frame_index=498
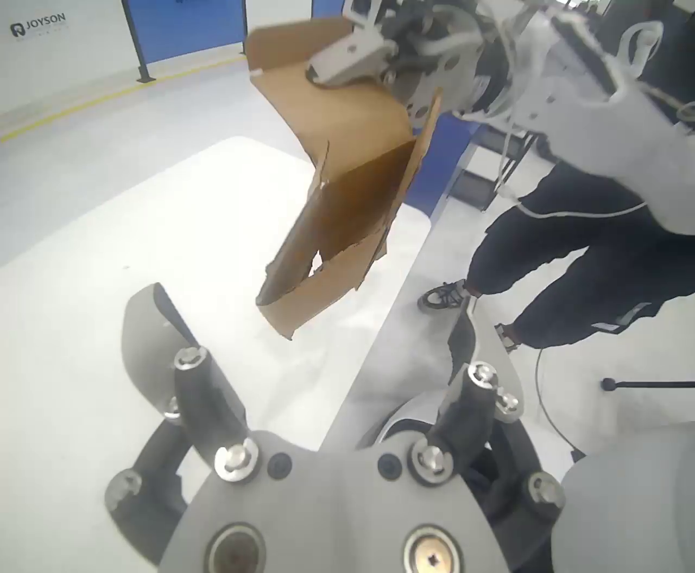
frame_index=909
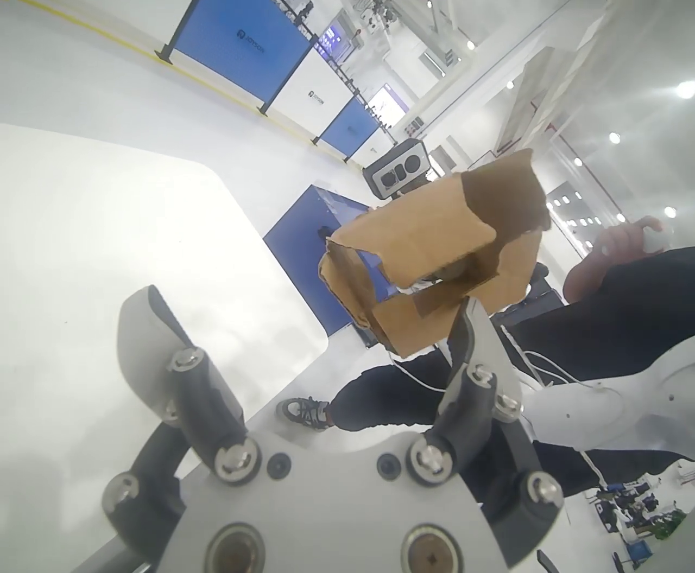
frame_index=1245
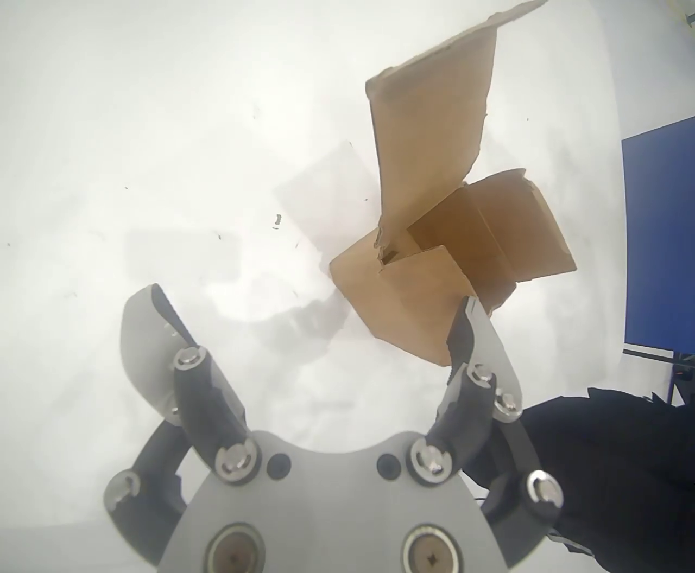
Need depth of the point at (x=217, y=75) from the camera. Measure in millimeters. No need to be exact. Relative to the camera, the point at (x=217, y=75) sits at a depth of 183 mm.
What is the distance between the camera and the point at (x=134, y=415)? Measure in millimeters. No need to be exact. From the viewpoint of this photo, the point at (x=134, y=415) is 168 mm away.
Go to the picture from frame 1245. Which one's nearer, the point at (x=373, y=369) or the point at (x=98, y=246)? Measured from the camera, the closer of the point at (x=373, y=369) and the point at (x=98, y=246) is the point at (x=98, y=246).
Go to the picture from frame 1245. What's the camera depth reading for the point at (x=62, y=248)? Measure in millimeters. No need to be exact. From the lens, the point at (x=62, y=248) is about 155 mm away.
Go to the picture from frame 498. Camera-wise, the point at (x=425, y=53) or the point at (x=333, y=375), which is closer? Looking at the point at (x=425, y=53) and the point at (x=333, y=375), the camera sits closer to the point at (x=425, y=53).
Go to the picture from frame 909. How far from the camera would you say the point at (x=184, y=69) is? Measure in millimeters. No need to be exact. The point at (x=184, y=69) lies at roughly 2569 mm from the camera.
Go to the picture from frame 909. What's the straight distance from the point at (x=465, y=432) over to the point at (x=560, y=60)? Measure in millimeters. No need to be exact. The distance separating the point at (x=465, y=432) and the point at (x=560, y=60) is roughly 7493 mm.
